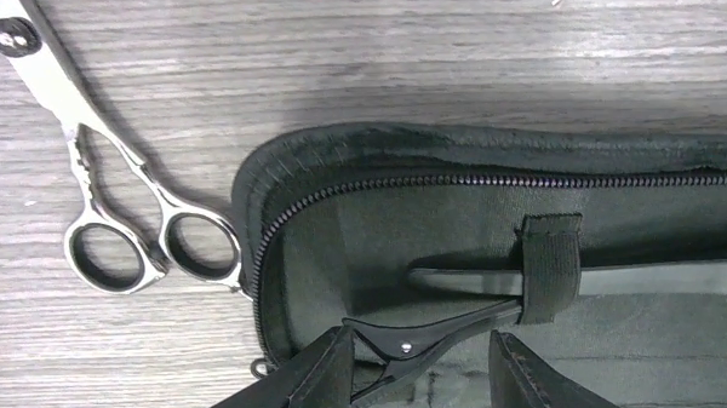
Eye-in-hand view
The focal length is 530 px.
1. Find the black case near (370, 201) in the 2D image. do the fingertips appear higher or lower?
Lower
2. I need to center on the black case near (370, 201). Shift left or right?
Left
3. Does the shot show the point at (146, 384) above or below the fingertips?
Below
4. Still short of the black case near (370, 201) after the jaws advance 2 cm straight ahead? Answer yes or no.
Yes
